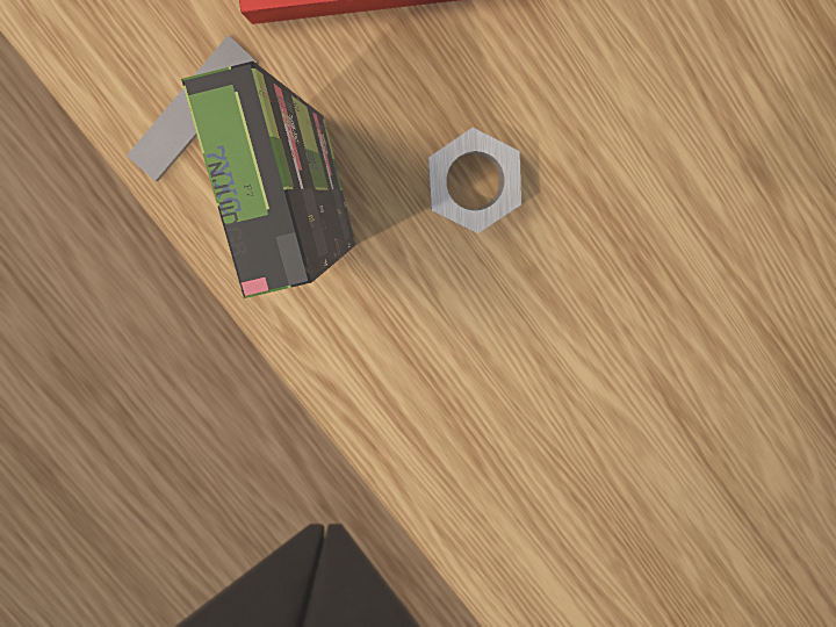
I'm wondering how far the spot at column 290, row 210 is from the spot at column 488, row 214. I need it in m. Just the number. 0.127
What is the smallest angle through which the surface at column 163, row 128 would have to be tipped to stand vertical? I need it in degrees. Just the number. 90
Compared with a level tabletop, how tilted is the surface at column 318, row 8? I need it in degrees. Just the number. 89
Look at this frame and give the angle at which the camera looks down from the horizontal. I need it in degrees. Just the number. 80
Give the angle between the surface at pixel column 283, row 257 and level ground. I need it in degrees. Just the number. 0
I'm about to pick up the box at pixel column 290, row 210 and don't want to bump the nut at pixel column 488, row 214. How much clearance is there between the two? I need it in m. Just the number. 0.037
